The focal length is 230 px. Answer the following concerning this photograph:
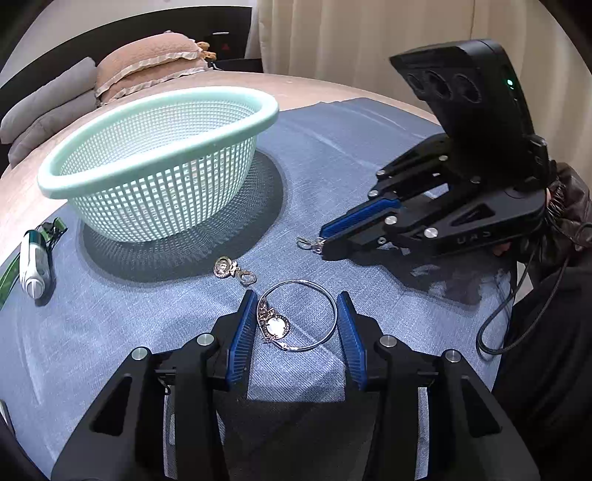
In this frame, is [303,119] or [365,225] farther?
[303,119]

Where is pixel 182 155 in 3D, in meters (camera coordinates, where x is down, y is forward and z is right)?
(-0.038, 0.087, -0.050)

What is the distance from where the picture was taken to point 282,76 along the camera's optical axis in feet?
2.317

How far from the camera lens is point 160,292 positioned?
121mm

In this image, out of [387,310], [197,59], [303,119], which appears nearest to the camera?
[387,310]

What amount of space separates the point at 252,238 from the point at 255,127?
76mm

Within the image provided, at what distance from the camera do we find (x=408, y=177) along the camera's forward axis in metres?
0.140

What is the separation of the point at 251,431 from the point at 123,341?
0.286 ft

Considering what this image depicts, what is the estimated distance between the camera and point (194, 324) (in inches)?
4.37

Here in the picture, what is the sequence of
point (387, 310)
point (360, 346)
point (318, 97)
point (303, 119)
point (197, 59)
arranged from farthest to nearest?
point (197, 59), point (318, 97), point (303, 119), point (387, 310), point (360, 346)

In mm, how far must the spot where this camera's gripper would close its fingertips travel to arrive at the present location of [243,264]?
40

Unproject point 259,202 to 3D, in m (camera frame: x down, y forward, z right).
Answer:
(-0.032, 0.185, -0.030)

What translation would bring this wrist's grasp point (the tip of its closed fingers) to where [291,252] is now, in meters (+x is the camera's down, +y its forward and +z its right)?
(-0.027, 0.022, -0.003)

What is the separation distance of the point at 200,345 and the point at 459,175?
0.505 ft

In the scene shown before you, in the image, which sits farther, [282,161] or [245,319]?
[282,161]

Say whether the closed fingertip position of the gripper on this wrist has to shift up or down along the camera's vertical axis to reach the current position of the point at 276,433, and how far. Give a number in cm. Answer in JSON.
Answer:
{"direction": "down", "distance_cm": 5.1}

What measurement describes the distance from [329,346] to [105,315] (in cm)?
14.0

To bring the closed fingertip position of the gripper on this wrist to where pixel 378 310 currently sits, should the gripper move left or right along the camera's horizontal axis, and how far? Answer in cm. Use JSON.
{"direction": "right", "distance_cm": 5.0}

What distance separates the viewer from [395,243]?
4.71 inches

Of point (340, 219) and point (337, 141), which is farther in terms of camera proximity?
point (337, 141)

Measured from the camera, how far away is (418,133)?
0.351m

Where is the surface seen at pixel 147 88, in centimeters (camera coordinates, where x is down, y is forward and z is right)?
(-74.6, 75.0, -72.2)

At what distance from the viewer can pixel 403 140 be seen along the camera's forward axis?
1.043ft

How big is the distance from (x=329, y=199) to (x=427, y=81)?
128 mm

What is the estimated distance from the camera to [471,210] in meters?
0.088

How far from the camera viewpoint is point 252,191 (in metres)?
0.194

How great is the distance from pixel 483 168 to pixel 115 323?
23.7 cm
